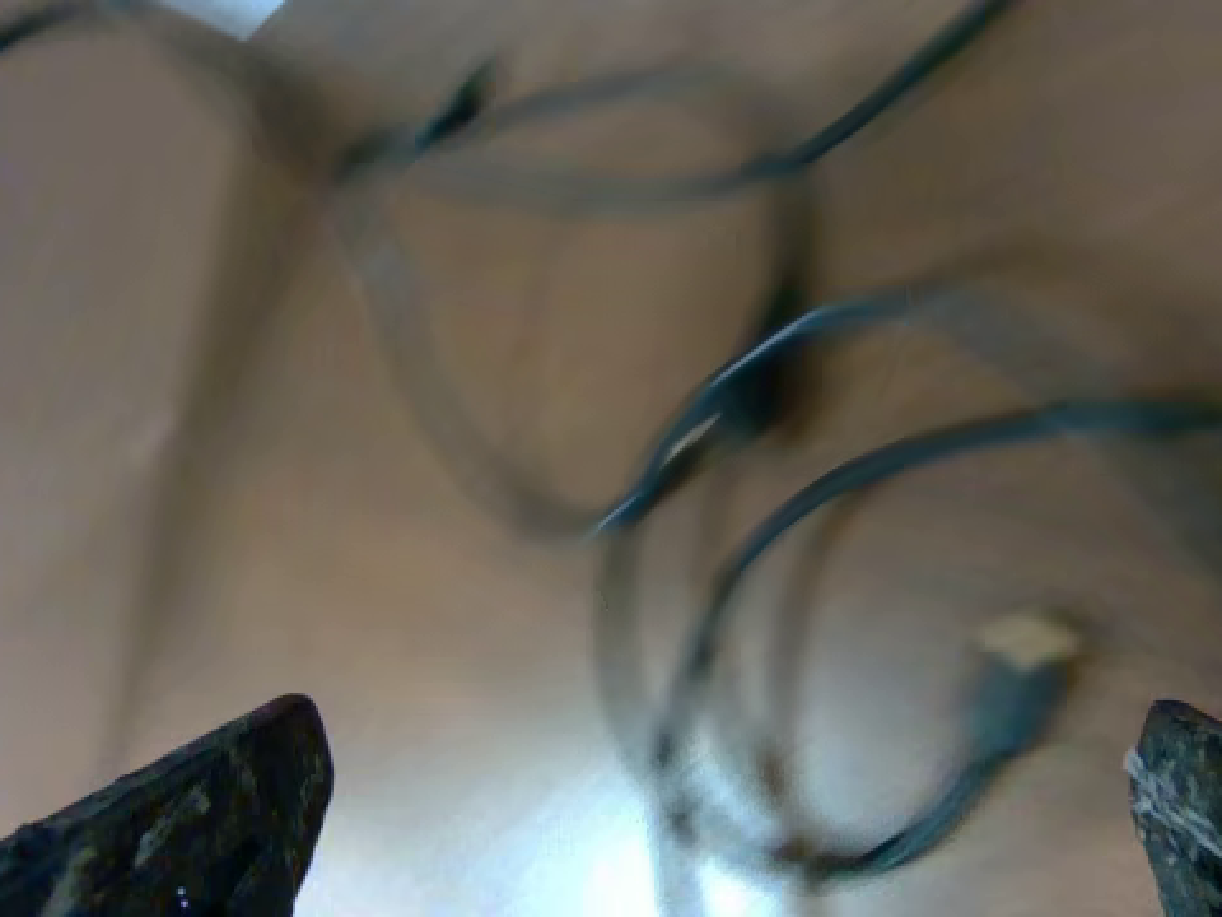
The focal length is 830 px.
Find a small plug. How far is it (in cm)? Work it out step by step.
Location: (1032, 645)
Opposite edges: (991, 757), (1039, 612)
Size in pixels = √((1039 − 991)² + (757 − 612)²) = 153 px
Physical size ≈ 3.3 cm
Depth = focal length × physical size / size in pixels = 830 × 3.3 / 153 = 17.9 cm
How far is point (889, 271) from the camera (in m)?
0.216
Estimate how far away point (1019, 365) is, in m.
0.186
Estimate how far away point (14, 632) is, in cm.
72.2
